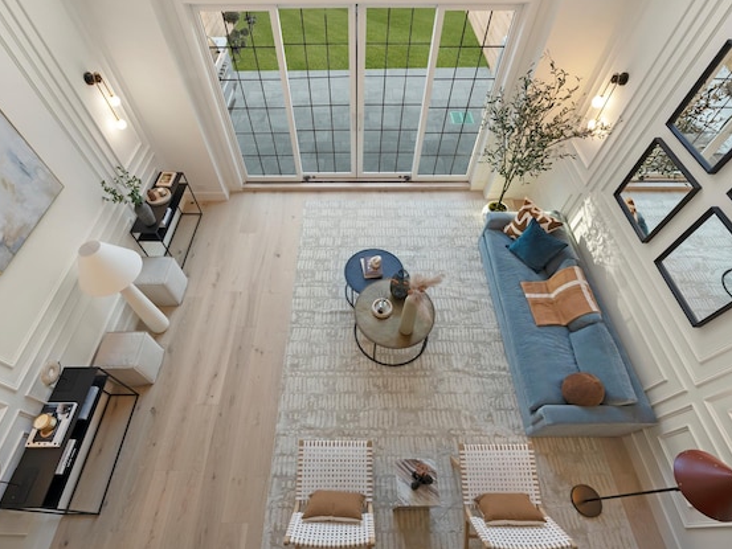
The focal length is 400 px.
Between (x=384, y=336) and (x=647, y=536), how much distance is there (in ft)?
7.86

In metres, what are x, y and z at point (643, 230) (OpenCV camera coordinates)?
(2.29, -0.36, 3.33)

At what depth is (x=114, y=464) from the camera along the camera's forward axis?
311 cm

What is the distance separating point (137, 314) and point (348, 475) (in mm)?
2570

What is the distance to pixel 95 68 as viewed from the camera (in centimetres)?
347

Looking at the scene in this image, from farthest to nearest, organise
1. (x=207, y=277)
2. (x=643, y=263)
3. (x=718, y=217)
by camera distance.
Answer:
(x=207, y=277)
(x=643, y=263)
(x=718, y=217)

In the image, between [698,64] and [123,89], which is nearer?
[698,64]

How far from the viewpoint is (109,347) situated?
3334 mm

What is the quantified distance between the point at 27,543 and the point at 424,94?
5082 millimetres

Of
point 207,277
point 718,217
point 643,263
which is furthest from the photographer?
point 207,277

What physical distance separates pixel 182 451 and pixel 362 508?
61.2 inches

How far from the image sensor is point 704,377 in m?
2.72

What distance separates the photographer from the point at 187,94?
393 centimetres

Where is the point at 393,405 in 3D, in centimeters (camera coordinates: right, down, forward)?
(24, 114, 346)

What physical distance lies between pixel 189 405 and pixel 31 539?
1275 mm

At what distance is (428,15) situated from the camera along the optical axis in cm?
394

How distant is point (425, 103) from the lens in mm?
4408

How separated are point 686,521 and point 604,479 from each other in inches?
20.5

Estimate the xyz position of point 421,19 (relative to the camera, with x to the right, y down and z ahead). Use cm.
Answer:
(55, -257, 401)

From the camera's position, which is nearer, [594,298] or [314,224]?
[594,298]

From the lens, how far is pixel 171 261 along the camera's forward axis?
3.93 m

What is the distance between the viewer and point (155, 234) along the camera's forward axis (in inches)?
151

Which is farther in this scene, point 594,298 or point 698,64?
point 594,298
